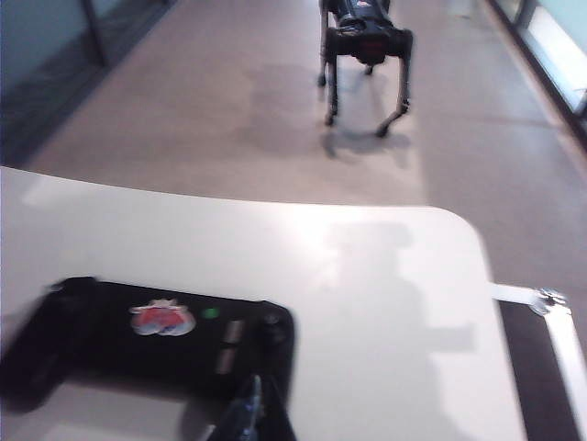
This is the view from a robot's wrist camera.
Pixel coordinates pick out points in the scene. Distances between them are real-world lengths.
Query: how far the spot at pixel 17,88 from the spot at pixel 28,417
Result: 165.8 cm
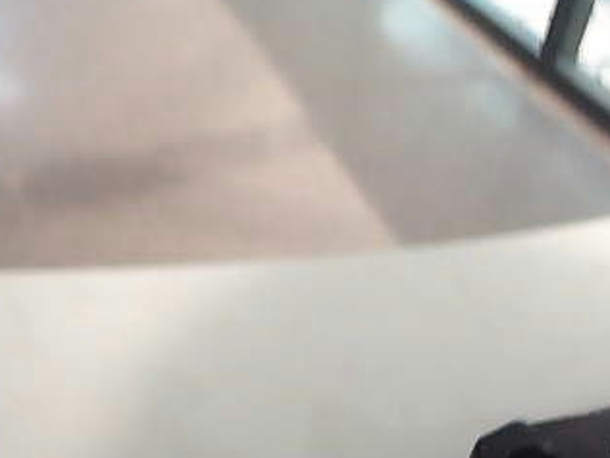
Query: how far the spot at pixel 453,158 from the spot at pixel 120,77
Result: 82.4 cm
